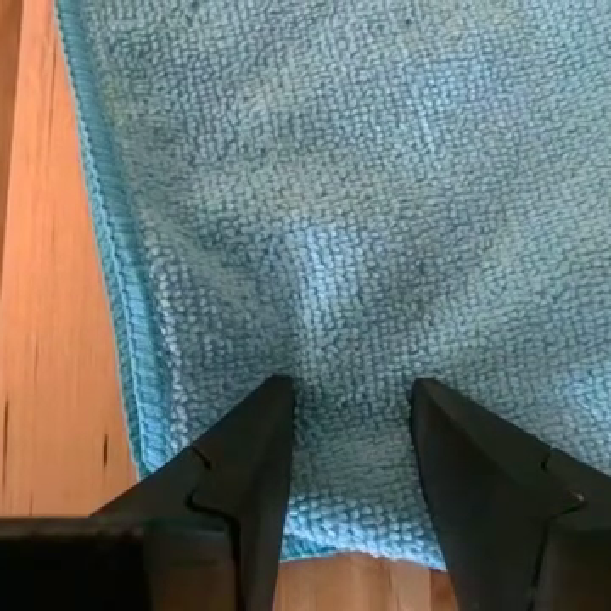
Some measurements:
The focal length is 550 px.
the light blue microfiber towel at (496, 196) in-plane fingertip correction: right by 0.028 m and up by 0.039 m
TCP advance needed to reach the light blue microfiber towel: 0.016 m
